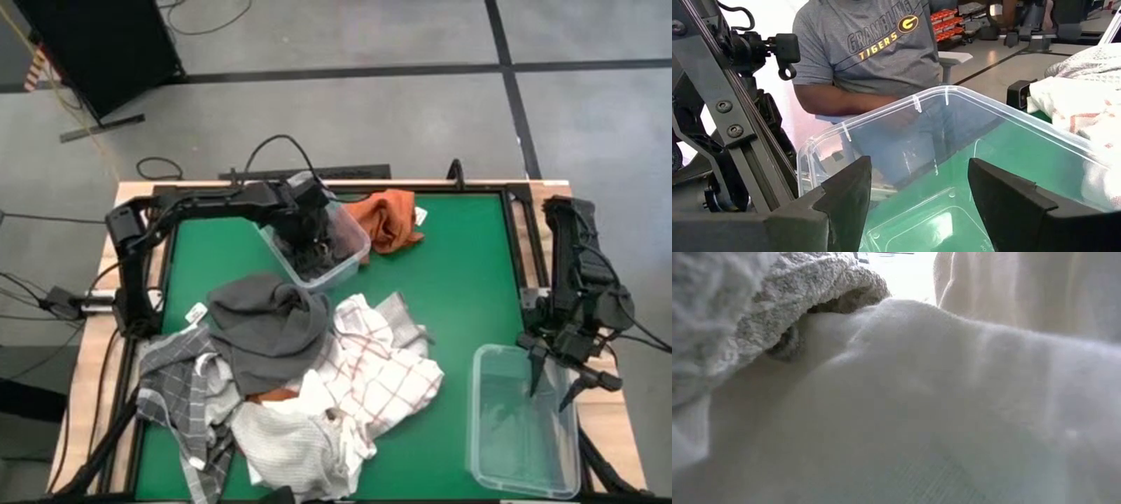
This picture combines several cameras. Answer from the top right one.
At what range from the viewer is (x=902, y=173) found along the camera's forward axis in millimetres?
327

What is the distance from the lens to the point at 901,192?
0.337m

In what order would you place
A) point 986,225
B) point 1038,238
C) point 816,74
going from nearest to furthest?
point 1038,238 → point 986,225 → point 816,74

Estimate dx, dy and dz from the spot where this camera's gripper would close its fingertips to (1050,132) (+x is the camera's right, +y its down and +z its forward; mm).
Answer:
(107, -14, 62)

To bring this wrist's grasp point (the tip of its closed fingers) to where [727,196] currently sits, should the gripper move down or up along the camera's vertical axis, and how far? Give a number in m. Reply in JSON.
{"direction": "down", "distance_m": 0.044}

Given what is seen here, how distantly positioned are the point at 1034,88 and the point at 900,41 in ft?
1.102

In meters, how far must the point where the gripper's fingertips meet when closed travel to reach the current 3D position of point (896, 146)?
0.191

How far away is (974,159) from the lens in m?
0.101

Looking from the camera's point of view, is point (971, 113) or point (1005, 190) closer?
point (1005, 190)

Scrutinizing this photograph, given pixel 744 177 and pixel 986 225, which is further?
pixel 744 177

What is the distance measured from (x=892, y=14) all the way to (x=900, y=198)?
45.0 centimetres

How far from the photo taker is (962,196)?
33.6 cm

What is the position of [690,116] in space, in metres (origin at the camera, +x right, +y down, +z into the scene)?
(-0.202, -0.011, 0.218)

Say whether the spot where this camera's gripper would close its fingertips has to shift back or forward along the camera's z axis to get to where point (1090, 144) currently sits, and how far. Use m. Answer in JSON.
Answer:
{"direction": "forward", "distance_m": 0.041}

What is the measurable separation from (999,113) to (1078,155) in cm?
7.5

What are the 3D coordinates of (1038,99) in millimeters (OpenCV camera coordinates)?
(242, -47, 382)

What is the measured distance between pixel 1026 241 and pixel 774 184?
0.155m

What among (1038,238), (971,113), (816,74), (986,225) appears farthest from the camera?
(816,74)

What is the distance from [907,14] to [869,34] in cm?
11.0

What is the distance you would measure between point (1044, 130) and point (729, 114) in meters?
0.230

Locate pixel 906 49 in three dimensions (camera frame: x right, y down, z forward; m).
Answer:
(0.027, -0.206, 0.599)

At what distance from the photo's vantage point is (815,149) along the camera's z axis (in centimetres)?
24.2

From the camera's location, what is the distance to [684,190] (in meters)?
0.203

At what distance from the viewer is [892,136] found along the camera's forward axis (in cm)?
28.9

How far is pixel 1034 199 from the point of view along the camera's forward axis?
2.51 inches

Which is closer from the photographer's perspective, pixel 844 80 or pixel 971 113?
pixel 971 113

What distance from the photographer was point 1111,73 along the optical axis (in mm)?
338
